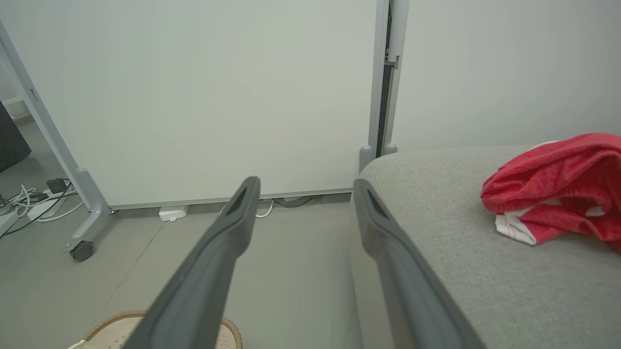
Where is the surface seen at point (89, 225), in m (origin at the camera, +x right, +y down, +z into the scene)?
(-0.734, 0.174, 0.767)

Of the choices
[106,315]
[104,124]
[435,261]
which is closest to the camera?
[435,261]

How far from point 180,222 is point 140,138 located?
0.324 meters

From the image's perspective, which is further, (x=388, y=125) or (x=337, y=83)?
(x=388, y=125)

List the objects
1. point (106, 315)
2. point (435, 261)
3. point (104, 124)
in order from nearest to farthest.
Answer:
point (435, 261), point (106, 315), point (104, 124)

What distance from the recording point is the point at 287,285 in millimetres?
619

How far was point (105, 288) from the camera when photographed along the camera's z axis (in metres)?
0.642

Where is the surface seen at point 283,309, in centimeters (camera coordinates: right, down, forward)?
(-5.8, 32.9, 56.6)

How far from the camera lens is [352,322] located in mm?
528

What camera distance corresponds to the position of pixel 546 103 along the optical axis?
67.8 cm

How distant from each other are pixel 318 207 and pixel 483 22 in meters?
0.722

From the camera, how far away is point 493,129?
726 mm

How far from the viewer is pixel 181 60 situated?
609 millimetres

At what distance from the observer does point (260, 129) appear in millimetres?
716

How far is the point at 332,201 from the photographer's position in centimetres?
90.8

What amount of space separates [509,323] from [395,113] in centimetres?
60.7

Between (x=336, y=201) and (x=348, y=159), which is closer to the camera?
(x=348, y=159)

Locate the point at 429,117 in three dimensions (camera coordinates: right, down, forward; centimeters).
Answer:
(36.9, -17.2, 70.6)

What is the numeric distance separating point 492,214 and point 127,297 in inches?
32.87

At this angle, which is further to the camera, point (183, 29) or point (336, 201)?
point (336, 201)

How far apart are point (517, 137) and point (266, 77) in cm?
81.5

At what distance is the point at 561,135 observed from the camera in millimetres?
732

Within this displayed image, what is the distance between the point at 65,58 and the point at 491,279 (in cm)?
99.1
